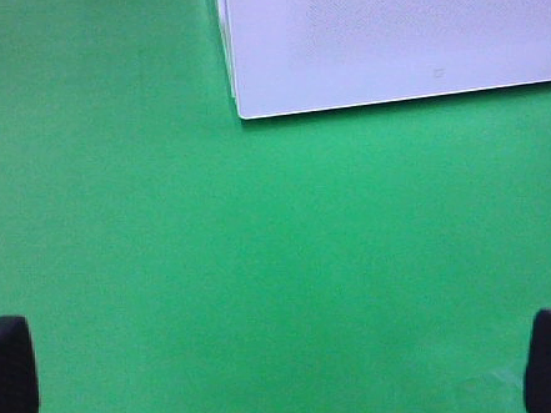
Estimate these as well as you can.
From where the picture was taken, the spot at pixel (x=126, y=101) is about 58 cm away.
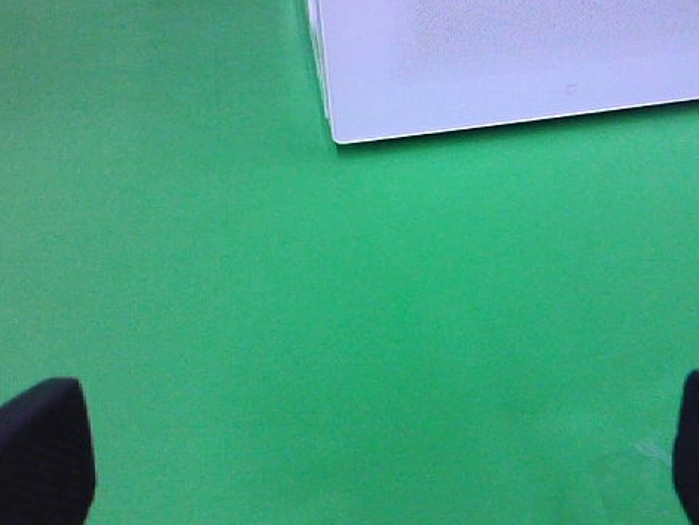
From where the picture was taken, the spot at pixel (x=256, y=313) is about 46 cm away.
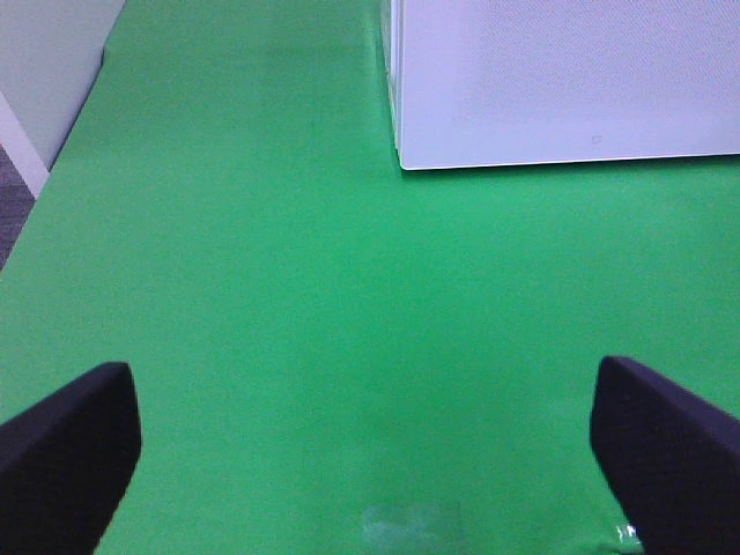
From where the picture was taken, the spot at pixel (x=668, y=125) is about 52 cm away.
